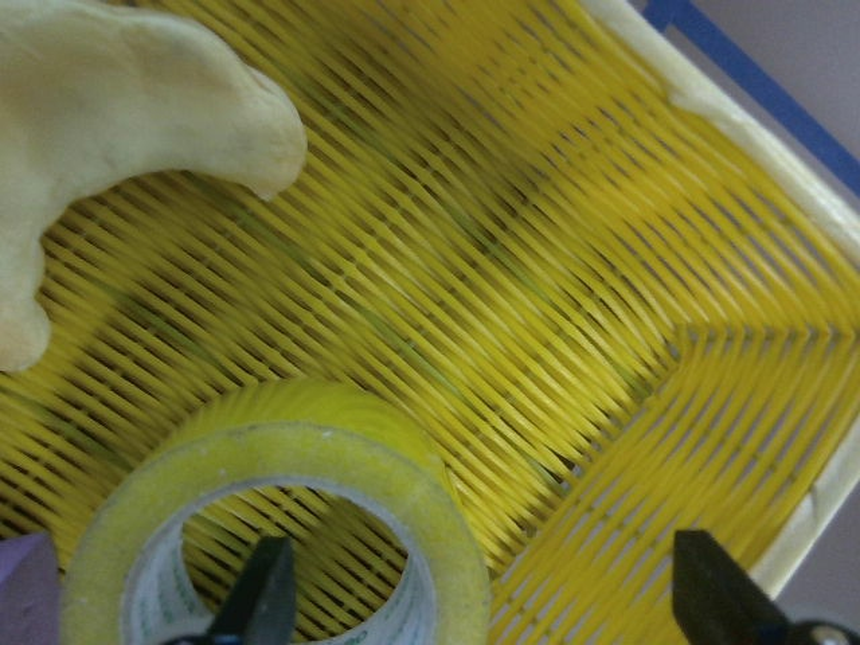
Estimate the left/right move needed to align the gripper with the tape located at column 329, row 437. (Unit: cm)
Left by 3.8 centimeters
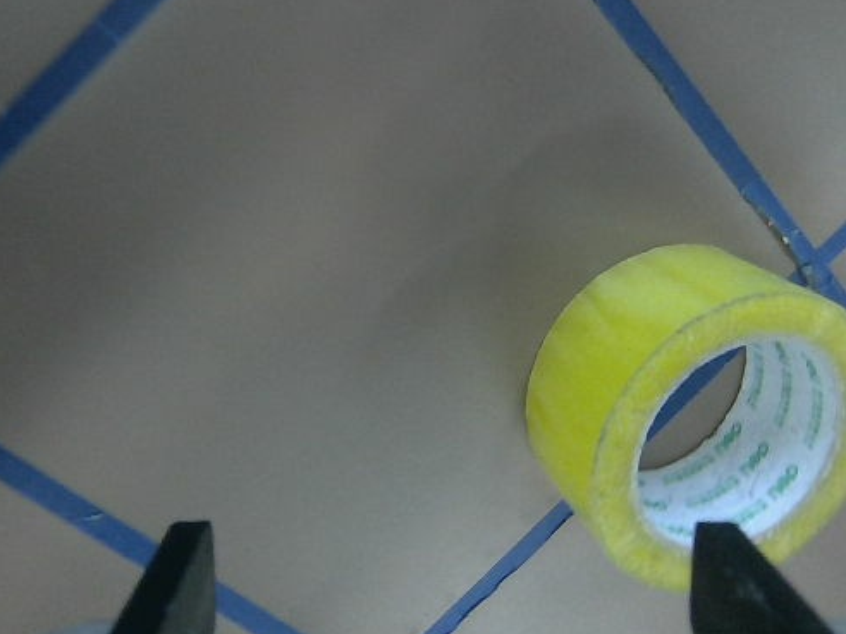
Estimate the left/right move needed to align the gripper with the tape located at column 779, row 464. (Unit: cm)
Right by 12.9 centimeters
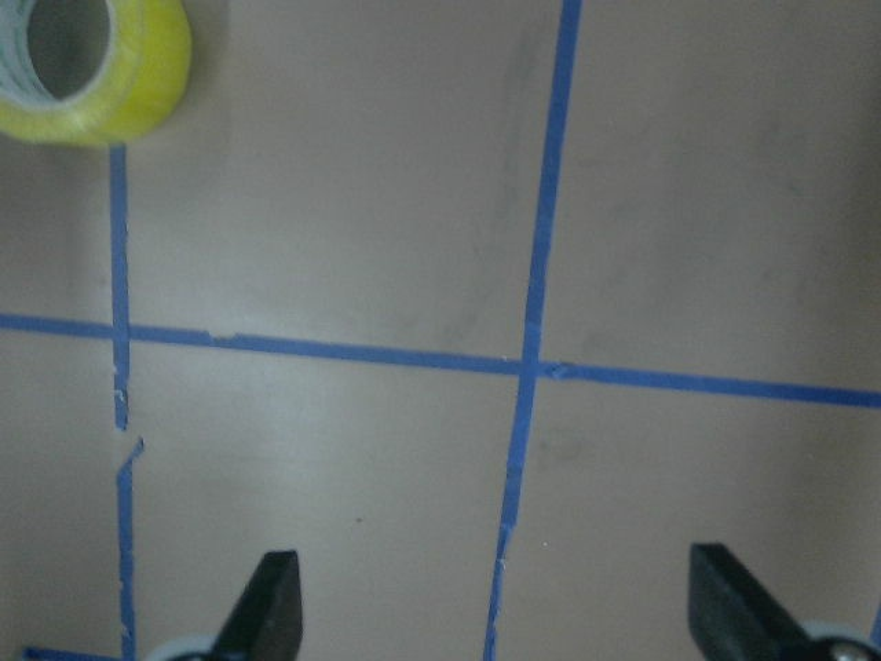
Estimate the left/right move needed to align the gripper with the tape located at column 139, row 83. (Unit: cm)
Left by 16.4 centimeters
